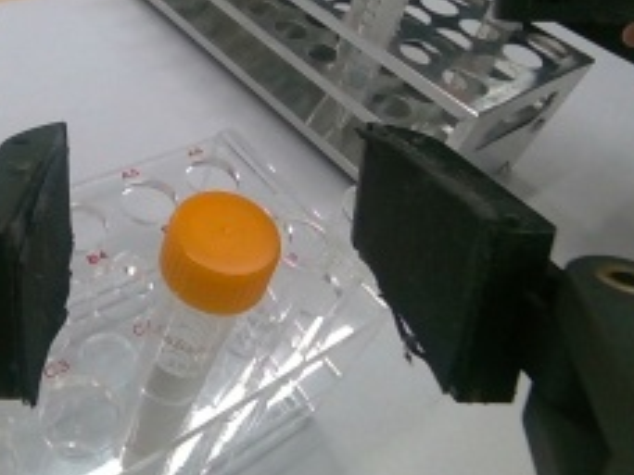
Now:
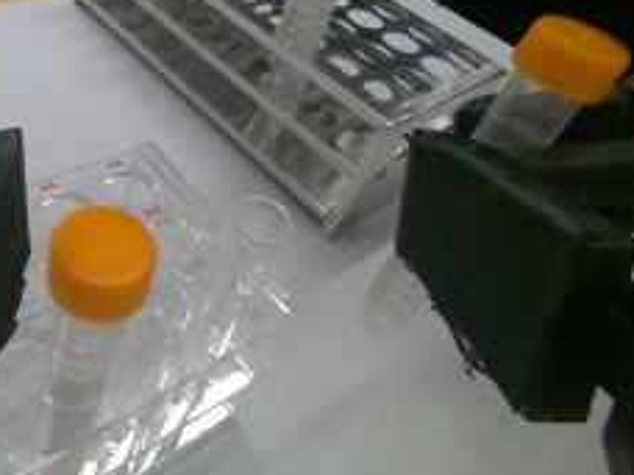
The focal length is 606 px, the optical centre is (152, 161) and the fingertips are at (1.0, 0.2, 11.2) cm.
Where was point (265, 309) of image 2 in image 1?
[363, 304]
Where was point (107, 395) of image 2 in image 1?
[202, 391]
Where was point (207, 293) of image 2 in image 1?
[301, 286]
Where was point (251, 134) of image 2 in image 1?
[315, 124]
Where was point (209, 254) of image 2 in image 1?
[303, 246]
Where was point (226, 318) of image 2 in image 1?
[323, 312]
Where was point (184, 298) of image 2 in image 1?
[280, 292]
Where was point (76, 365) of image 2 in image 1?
[181, 358]
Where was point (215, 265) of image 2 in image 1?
[309, 258]
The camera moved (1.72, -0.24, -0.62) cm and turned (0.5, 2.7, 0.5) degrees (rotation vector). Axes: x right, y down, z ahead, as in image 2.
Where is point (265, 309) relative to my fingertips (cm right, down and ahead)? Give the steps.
Match in image 1: (363, 304)
Lens distortion: small
Without the rotation = (363, 304) rotated by (-0.5, -2.7, -0.5) degrees = (333, 306)
Parallax in x = 333 - 265 = 68 px
Pixels from centre = 333 - 152 = 181 px
Depth = (focal length · move right - pixels from centre · move ahead) / parallax = (606 · 1.72 - 181 · (-0.62)) / 68 = (1042.32 - (-112.22)) / 68 = 1154.54 / 68 = 17.0 cm
Right of the camera = (x - centre x) · depth / focal length = (265 - 152) · 17.0 / 606 = 3.2 cm
Down from the camera = (y - centre y) · depth / focal length = (309 - 161) · 17.0 / 606 = 4.2 cm
Offset = (right, down, depth) - fingertips = (3.2, 4.2, 17.0) - (1.0, 0.2, 11.2) = (2.2, 4.0, 5.8) cm
Would the fingertips close on that exact spot? no
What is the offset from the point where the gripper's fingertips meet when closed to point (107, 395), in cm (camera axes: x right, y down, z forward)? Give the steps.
Match in image 1: (202, 391)
Lens distortion: small
Without the rotation = (202, 391) rotated by (-0.5, -2.7, -0.5) degrees = (175, 396)
Parallax in x = 175 - 107 = 68 px
Pixels from centre = 175 - 152 = 23 px
Depth = (focal length · move right - pixels from centre · move ahead) / parallax = (606 · 1.72 - 23 · (-0.62)) / 68 = (1042.32 - (-14.26)) / 68 = 1056.58 / 68 = 15.5 cm
Right of the camera = (x - centre x) · depth / focal length = (107 - 152) · 15.5 / 606 = -1.2 cm
Down from the camera = (y - centre y) · depth / focal length = (395 - 161) · 15.5 / 606 = 6.0 cm
Offset = (right, down, depth) - fingertips = (-1.2, 6.0, 15.5) - (1.0, 0.2, 11.2) = (-2.2, 5.8, 4.3) cm
Would the fingertips close on that exact spot? no
